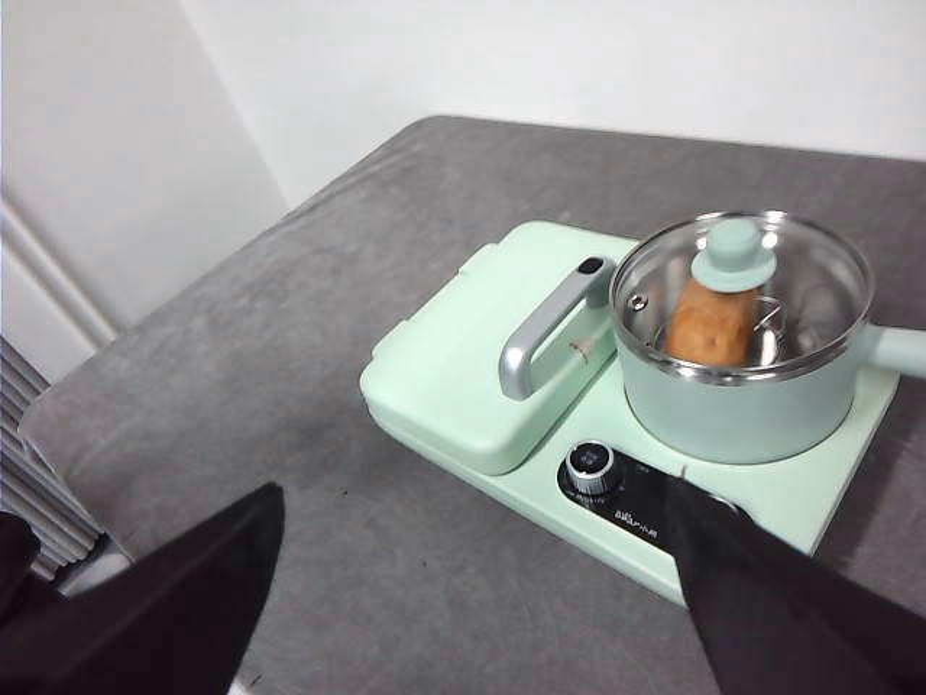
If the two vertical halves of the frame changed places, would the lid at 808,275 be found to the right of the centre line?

no

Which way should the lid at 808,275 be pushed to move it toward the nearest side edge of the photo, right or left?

right

